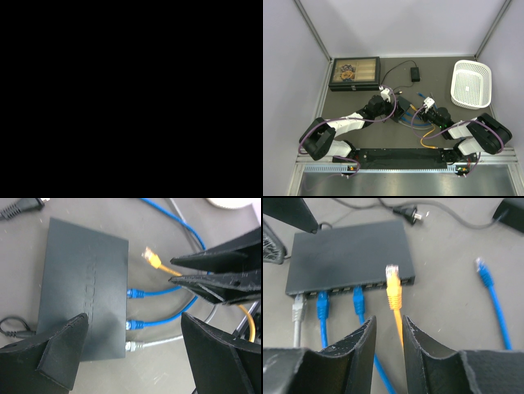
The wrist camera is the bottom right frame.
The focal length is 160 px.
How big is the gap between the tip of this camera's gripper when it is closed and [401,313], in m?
0.05

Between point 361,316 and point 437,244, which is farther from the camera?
point 437,244

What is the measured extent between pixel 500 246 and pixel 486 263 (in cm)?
4.4

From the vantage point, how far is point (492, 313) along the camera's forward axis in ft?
0.64

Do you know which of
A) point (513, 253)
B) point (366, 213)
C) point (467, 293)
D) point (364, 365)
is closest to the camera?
point (364, 365)

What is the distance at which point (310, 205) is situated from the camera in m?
0.30

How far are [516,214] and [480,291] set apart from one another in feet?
0.45

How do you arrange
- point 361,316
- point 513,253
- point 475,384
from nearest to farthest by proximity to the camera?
1. point 475,384
2. point 361,316
3. point 513,253

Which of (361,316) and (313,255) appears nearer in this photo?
(361,316)

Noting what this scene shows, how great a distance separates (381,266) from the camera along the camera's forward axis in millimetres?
202

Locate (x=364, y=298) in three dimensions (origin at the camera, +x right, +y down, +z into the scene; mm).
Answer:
(-38, 1, 212)

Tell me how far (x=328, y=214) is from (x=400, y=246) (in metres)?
0.17

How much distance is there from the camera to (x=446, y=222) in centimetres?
26.6

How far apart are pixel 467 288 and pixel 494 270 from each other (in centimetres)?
5.1

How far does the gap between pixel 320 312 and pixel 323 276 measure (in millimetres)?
45

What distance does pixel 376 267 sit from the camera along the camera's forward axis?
20.1cm

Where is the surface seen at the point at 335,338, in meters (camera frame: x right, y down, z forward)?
(-0.069, 0.049, 0.191)

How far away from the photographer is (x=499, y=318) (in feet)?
0.61

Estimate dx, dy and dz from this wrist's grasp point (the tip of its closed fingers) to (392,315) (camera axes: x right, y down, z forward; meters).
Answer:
(0.002, 0.003, 0.051)

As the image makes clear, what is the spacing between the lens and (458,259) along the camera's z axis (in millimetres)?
233

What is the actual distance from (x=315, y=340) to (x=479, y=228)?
293 millimetres

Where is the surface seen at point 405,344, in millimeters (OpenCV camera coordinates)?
(8, 32, 111)

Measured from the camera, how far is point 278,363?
32mm

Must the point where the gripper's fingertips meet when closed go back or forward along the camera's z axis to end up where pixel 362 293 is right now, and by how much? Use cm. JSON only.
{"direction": "forward", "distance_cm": 5.0}

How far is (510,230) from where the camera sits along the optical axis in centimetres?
25.3

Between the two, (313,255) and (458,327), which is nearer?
(458,327)

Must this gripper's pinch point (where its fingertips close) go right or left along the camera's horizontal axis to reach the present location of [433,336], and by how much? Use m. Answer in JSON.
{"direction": "right", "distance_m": 0.050}
